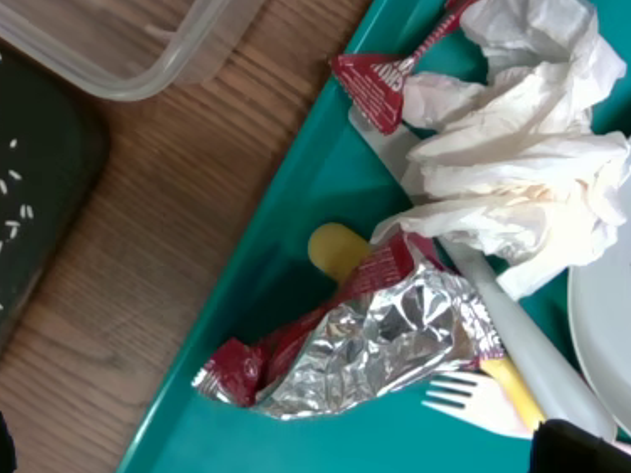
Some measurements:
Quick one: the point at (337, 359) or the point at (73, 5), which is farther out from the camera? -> the point at (73, 5)
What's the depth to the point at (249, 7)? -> 0.221 meters
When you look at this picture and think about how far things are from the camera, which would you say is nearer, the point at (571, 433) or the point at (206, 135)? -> the point at (571, 433)
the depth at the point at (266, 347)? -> 0.224 meters
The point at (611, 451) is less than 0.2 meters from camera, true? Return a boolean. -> true
